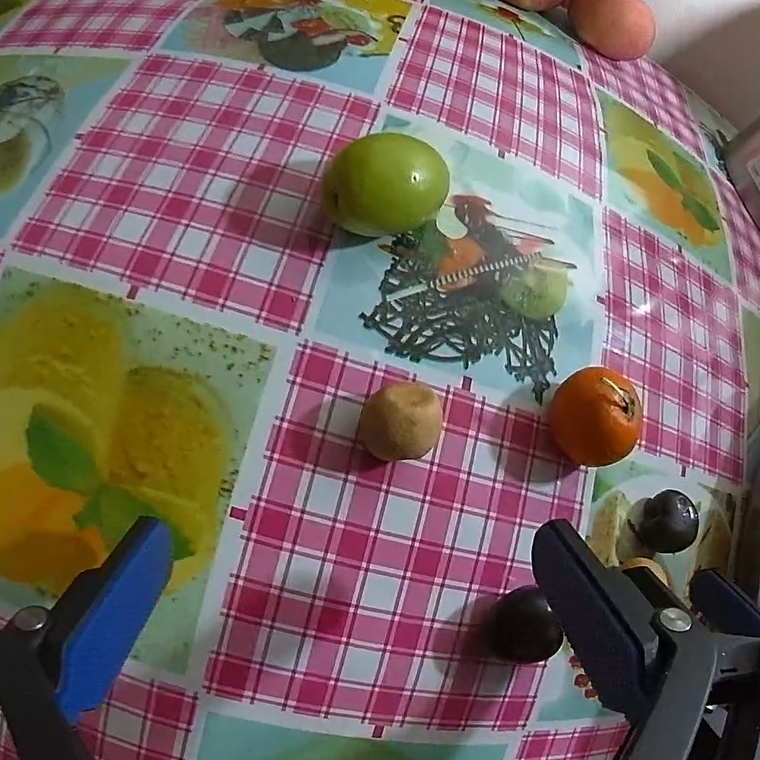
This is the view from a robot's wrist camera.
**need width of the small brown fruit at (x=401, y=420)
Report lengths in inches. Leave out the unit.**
1.0

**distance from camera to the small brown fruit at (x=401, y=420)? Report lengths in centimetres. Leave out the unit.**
13.6

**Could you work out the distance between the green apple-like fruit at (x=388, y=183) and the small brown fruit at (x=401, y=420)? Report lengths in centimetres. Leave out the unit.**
7.7

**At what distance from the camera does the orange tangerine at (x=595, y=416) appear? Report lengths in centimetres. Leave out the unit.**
14.3

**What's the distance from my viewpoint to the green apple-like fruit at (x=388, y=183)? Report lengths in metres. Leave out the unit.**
0.143

